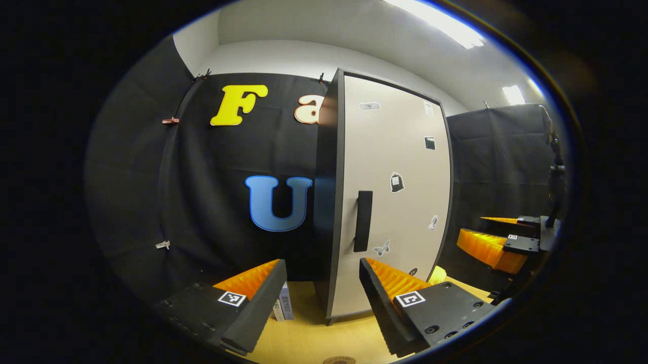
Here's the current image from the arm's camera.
The depth of the point at (269, 104) is 29.4in.
The point at (398, 202) and the point at (386, 69) differ in depth, and the closer of them is the point at (398, 202).
In this image, the depth of the point at (348, 122) is roughly 13.1in.
From the look of it, the point at (333, 131) is 14.2in from the camera.
